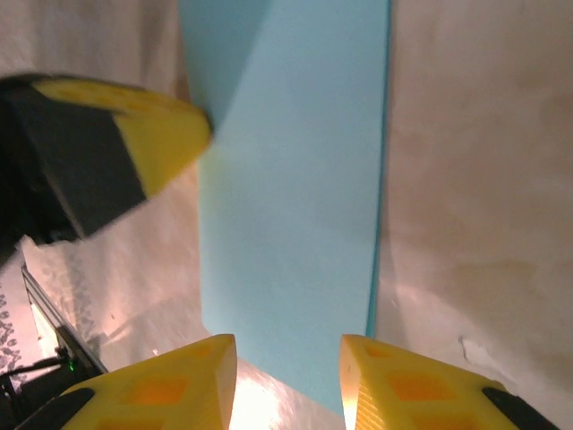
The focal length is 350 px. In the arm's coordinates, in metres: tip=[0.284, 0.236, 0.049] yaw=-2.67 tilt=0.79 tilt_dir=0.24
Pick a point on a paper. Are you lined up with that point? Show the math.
Paper: pixel (289, 170)
Spot straight below the gripper: (367, 299)
Gap right in the image ≈ -0.035 m
Gap up in the image ≈ 0.041 m
Image right, in the arm's axes = (cos(yaw), sin(yaw)) = (cos(-2.67), sin(-2.67)) = (-0.891, -0.454)
Image up, in the arm's axes = (-sin(yaw), cos(yaw)) = (0.454, -0.891)
Move = gap right × image right + gap up × image up = -0.035 × (-0.891, -0.454) + 0.041 × (0.454, -0.891) = (0.050, -0.021) m
Goal = tip + move = (0.284, 0.236) + (0.050, -0.021) = (0.334, 0.215) m
Length of the move = √(0.050² + (-0.021)²) = 0.054 m
Lined up (within 0.02 m)? 0.054 ≥ 0.02, so no
